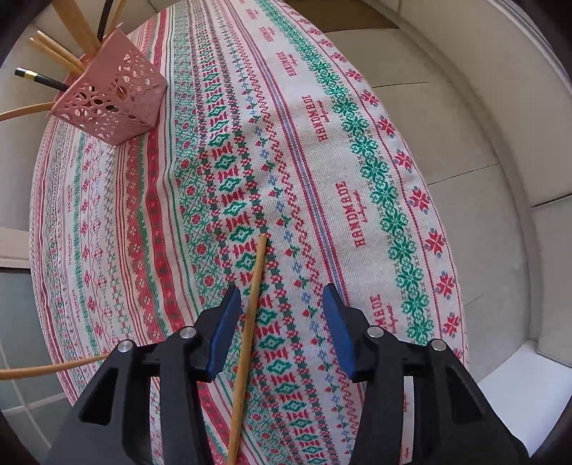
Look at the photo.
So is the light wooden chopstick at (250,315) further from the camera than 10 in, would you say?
no
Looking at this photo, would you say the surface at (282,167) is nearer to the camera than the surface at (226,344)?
no
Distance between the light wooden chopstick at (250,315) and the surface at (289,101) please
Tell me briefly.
Estimated: 5.8 in.
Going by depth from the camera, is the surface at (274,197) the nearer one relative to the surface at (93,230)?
yes
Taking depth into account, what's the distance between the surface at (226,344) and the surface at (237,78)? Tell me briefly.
I get 7.8 in.
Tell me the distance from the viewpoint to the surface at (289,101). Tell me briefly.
5.4 in.
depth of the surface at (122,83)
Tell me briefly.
I'd estimate 4.3 in.
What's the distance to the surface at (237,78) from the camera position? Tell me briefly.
6.0 in from the camera.
